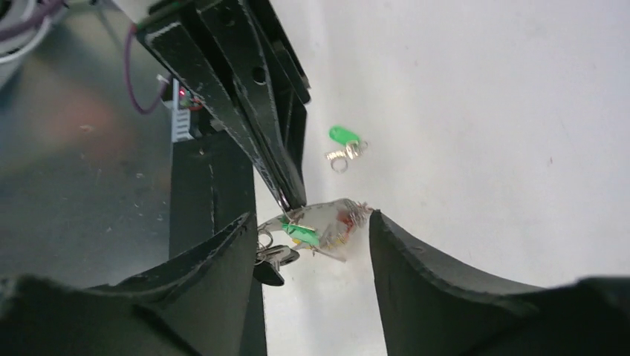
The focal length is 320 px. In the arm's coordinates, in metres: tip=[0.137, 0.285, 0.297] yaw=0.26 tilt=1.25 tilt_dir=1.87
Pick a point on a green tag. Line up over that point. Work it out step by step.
Green tag: pixel (298, 233)
Going straight down, the gripper lands at: (324, 244)
Gap right in the image ~ -0.015 m
Gap up in the image ~ 0.004 m
Image right, in the arm's axes = (cos(yaw), sin(yaw)) = (cos(0.26), sin(0.26)) = (0.966, 0.257)
Image up, in the arm's axes = (-sin(yaw), cos(yaw)) = (-0.257, 0.966)
Move = gap right * image right + gap up * image up = -0.015 * (0.966, 0.257) + 0.004 * (-0.257, 0.966) = (-0.016, 0.000) m
Goal = tip + move = (0.137, 0.285) + (-0.016, 0.000) = (0.121, 0.285) m
Length of the move = sqrt((-0.016)**2 + 0.000**2) = 0.016 m
Lined up before the move (within 0.02 m)? 0.016 < 0.02, so yes
